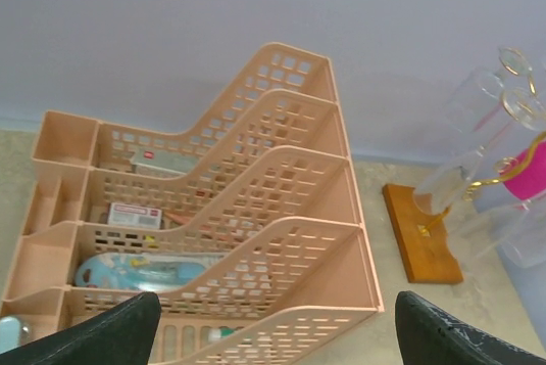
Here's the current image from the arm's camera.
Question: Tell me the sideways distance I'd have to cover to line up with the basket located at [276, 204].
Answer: The left/right displacement of the basket located at [276, 204] relative to the tool tip is 1.6 cm to the left.

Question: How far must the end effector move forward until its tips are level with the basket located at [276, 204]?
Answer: Counting only the direction the gripper points, the basket located at [276, 204] is ahead of the jaw tips by 25.6 cm.

